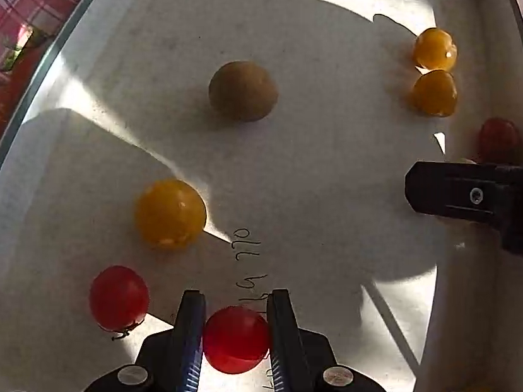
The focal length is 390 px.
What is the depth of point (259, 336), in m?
0.11
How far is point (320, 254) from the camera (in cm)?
14.1
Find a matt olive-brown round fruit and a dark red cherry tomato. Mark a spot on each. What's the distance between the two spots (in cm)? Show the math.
Matt olive-brown round fruit: at (243, 91), depth ≈ 13.5 cm
Dark red cherry tomato: at (499, 140), depth ≈ 15.3 cm
Difference across the image ≈ 12.2 cm
Depth difference = 15.3 - 13.5 = 1.8 cm
Straight-line distance = √(difference across the image² + depth difference²) = √(12.2² + 1.8²) = 12.3 cm
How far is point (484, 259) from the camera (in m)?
0.15
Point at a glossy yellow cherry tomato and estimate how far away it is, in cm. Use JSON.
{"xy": [169, 213], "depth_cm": 12.0}
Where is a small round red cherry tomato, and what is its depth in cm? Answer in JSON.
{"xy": [236, 340], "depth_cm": 10.9}
